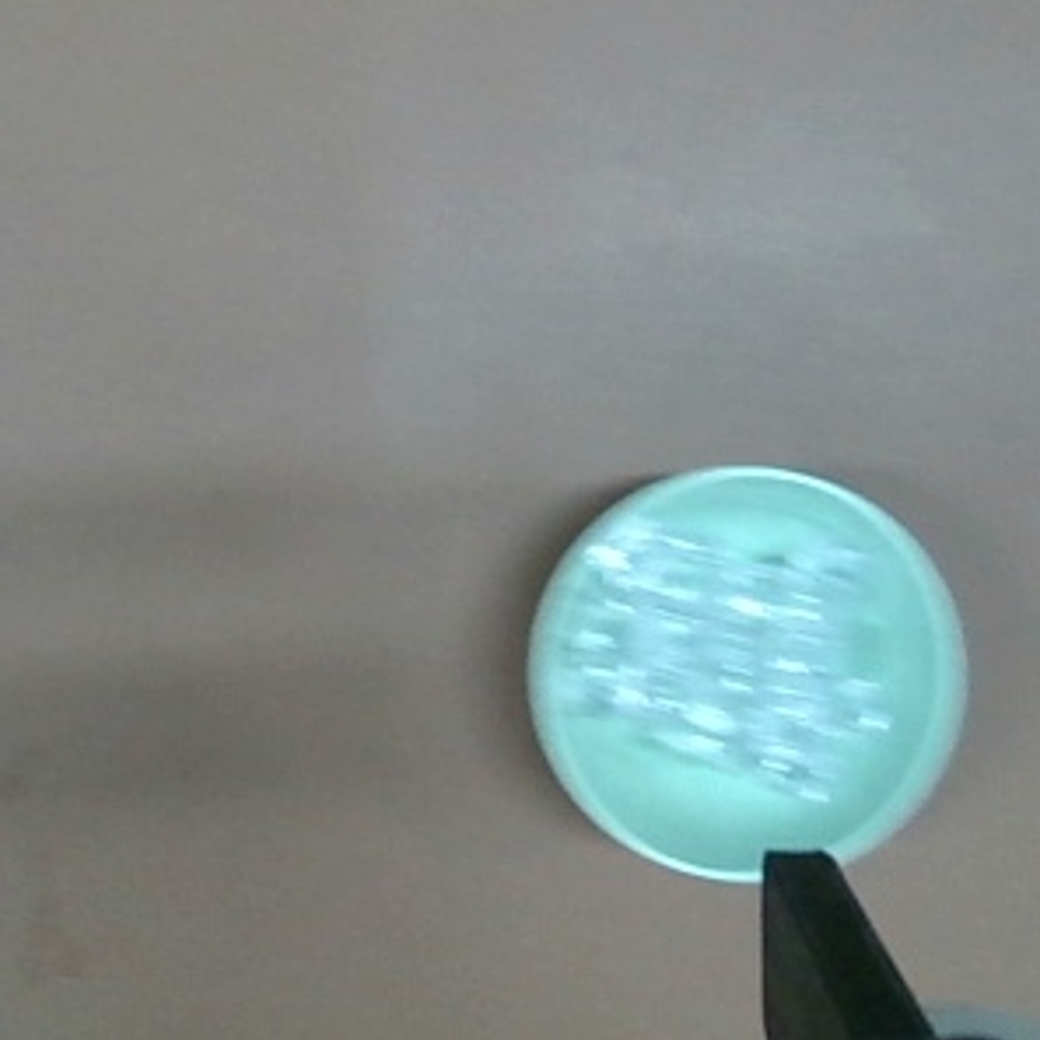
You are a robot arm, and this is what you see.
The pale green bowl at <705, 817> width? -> ~6 in
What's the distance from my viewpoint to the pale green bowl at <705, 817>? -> ~18 in
